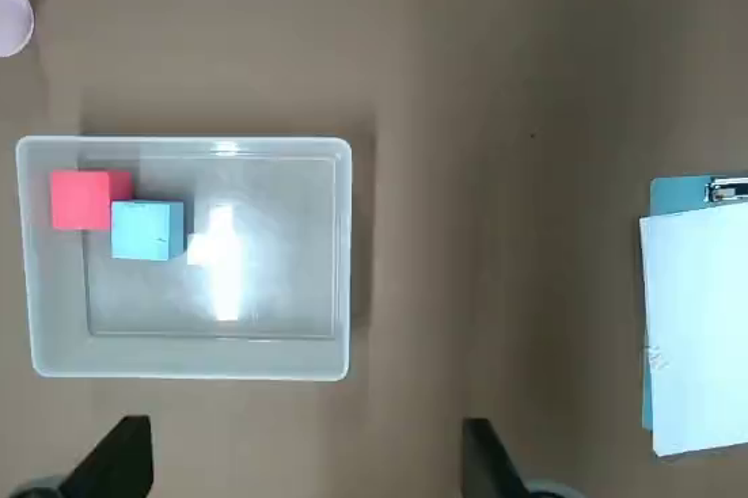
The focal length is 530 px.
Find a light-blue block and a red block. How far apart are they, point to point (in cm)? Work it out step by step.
Light-blue block: pixel (147, 227), depth ≈ 55.0 cm
Red block: pixel (83, 194), depth ≈ 54.2 cm
Difference across the image ≈ 7.2 cm
Depth difference = 55.0 − 54.2 = 0.8 cm
Total distance = √(difference across the image² + depth difference²) = √(7.2² + 0.8²) = 7.2 cm
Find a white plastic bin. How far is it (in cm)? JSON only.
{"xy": [258, 305], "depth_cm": 62.1}
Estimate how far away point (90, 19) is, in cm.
57.7
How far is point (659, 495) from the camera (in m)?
0.661
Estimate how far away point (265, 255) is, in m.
0.614
